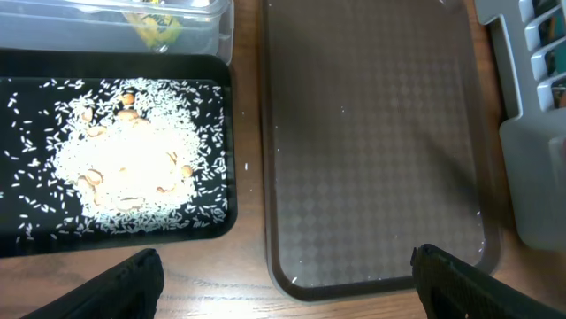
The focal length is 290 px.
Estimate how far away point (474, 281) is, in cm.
6.5
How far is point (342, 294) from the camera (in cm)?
31.9
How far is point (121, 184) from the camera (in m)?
0.294
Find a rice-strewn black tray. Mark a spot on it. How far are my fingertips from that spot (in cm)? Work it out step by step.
Where the fingertips would meet: pixel (282, 261), depth: about 9.5 cm
Rice-strewn black tray: pixel (35, 244), depth: about 27.3 cm
Ahead = object depth - fingertip depth = 27.3 - 9.5 = 17.8 cm
Right of the fingertips: about -23.8 cm
Down from the fingertips: about 4.7 cm
Straight-line distance = sqrt(ahead^2 + right^2 + down^2) = sqrt(17.8^2 + (-23.8)^2 + 4.7^2) = 30.1 cm
